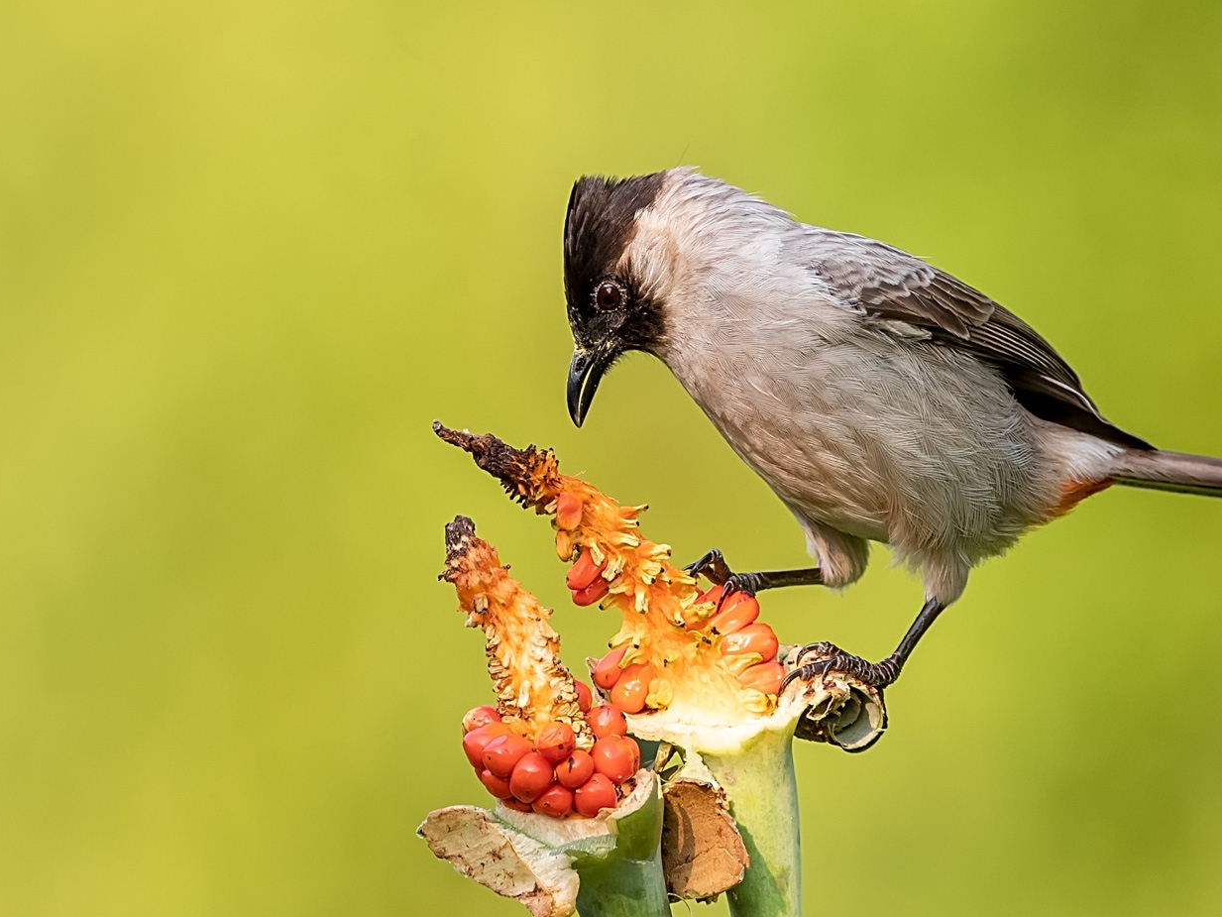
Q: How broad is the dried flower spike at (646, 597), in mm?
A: 29 mm
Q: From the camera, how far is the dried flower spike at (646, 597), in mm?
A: 510 mm
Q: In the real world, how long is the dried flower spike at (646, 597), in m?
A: 0.097 m
